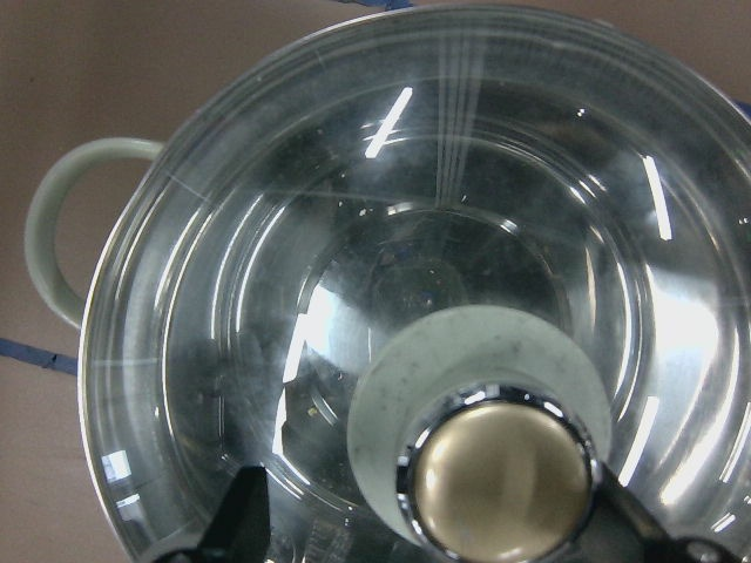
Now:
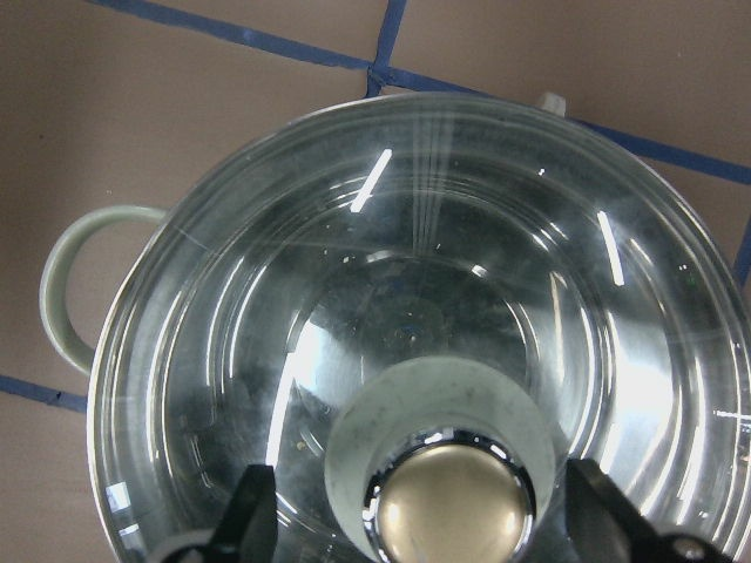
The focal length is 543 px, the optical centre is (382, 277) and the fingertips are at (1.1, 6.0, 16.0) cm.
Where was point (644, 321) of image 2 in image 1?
[691, 278]
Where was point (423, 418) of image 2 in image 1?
[462, 374]
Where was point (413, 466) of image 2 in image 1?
[453, 428]
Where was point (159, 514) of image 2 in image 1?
[160, 482]
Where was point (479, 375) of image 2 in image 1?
[526, 327]
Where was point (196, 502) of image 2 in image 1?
[200, 468]
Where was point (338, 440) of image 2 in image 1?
[363, 400]
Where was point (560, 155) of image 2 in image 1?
[617, 82]
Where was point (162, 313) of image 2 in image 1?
[162, 261]
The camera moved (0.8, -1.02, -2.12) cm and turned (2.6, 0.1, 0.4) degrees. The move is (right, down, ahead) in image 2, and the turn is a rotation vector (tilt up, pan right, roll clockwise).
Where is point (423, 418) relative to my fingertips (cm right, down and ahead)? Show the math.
In image 1: (462, 374)
Lens distortion: small
Corrected for the turn = (462, 374) rotated by (-2.6, -0.1, -0.4) degrees = (463, 399)
Shift in x = 463 − 423 = 40 px
Pixels from centre = 463 − 382 = 81 px
Depth = (focal length × move right − pixels from centre × move ahead) ÷ shift = (543 × 0.8 − 81 × (-2.12)) ÷ 40 = (434.4 − (-171.72)) ÷ 40 = 606.12 ÷ 40 = 15.2 cm
Right of the camera = (x − centre x) × depth ÷ focal length = (423 − 382) × 15.2 ÷ 543 = 1.1 cm
Down from the camera = (y − centre y) × depth ÷ focal length = (418 − 277) × 15.2 ÷ 543 = 3.9 cm
From the fingertips = (right, down, depth) − fingertips = (1.1, 3.9, 15.2) − (1.1, 6.0, 16.0) = (0.0, -2.1, -0.8) cm
Between the fingers? no
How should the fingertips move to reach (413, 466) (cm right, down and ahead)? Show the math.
In image 1: (453, 428)
Lens distortion: small
Corrected for the turn = (453, 428) rotated by (-2.6, -0.1, -0.4) degrees = (454, 454)
Shift in x = 454 − 413 = 41 px
Pixels from centre = 454 − 382 = 72 px
Depth = (focal length × move right − pixels from centre × move ahead) ÷ shift = (543 × 0.8 − 72 × (-2.12)) ÷ 41 = (434.4 − (-152.64)) ÷ 41 = 587.04 ÷ 41 = 14.3 cm
Right of the camera = (x − centre x) × depth ÷ focal length = (413 − 382) × 14.3 ÷ 543 = 0.8 cm
Down from the camera = (y − centre y) × depth ÷ focal length = (466 − 277) × 14.3 ÷ 543 = 5.0 cm
From the fingertips = (right, down, depth) − fingertips = (0.8, 5.0, 14.3) − (1.1, 6.0, 16.0) = (-0.3, -1.0, -1.7) cm
Between the fingers? maybe
